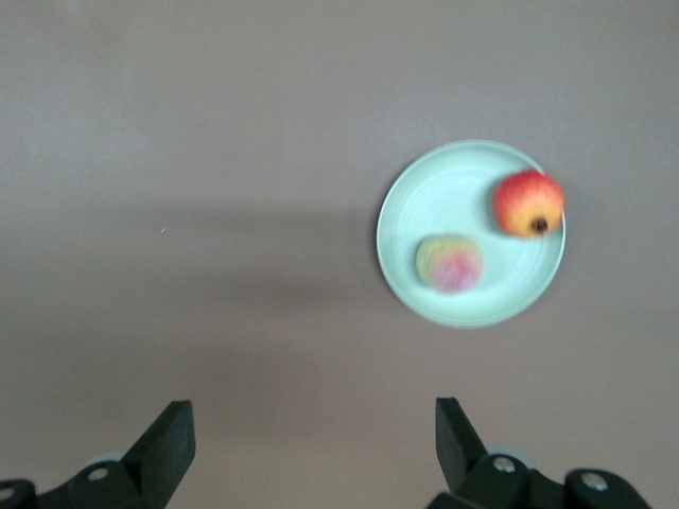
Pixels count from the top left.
| measured depth of the spot at (32, 303) | 0.594 metres. |
| the spot at (311, 217) camera depth | 0.533 metres. |
| front-most of the spot at (40, 282), the spot at (610, 46) | The spot at (610, 46). |
| the spot at (292, 493) camera range | 0.612 metres. |
| depth order the spot at (284, 112) vs the spot at (92, 389) - farther | The spot at (92, 389). |
| 3D distance between the spot at (92, 389) and the spot at (610, 46) | 0.825 metres. |
| true distance the spot at (292, 493) to the spot at (40, 282) | 0.481 metres. |
